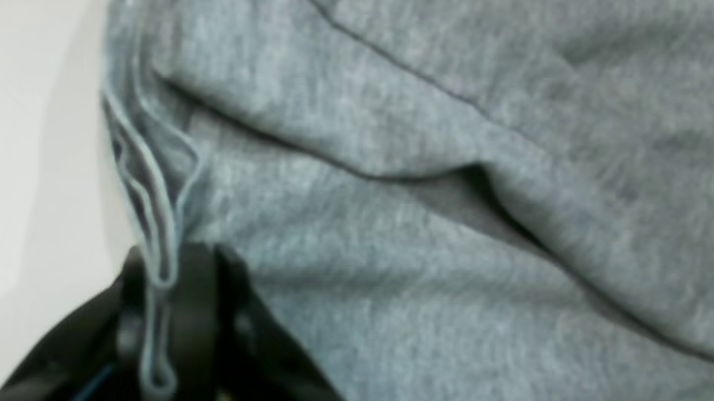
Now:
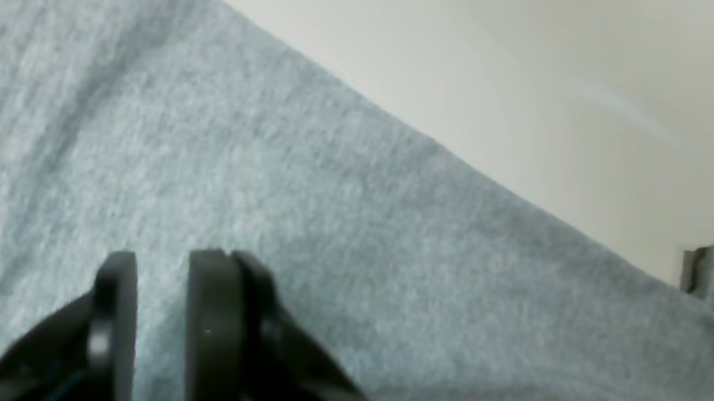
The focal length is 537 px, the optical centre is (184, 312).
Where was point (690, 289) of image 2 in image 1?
out of view
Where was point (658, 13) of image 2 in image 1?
out of view
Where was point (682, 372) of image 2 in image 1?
out of view
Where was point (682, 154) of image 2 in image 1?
out of view
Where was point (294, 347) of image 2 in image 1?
on the gripper
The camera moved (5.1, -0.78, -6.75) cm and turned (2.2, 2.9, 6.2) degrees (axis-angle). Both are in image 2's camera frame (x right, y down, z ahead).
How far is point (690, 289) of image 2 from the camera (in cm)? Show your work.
In image 1: out of view, so can't triangulate
Depth by eye ≈ 33.2 cm
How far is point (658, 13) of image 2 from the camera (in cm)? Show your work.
In image 1: out of view, so can't triangulate
Depth by eye ≈ 33.1 cm
